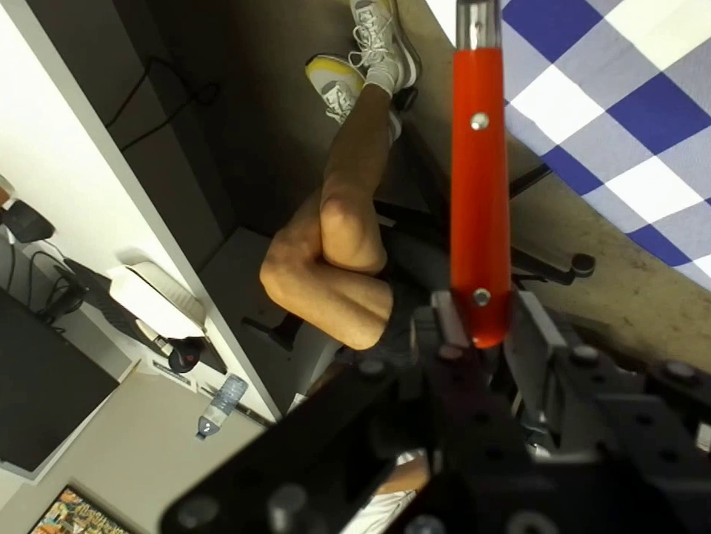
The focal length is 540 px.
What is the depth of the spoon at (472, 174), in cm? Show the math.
Actual span ≈ 1.7 cm
Edges: (451, 175), (507, 173)
Span in the image = √((507 − 451)² + (175 − 173)²) = 56 px
Depth = focal length × actual span ÷ span in the image = 540 × 1.7 ÷ 56 = 16.4 cm
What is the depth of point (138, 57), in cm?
176.6
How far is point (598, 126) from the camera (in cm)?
34.6
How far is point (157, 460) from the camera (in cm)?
209.0
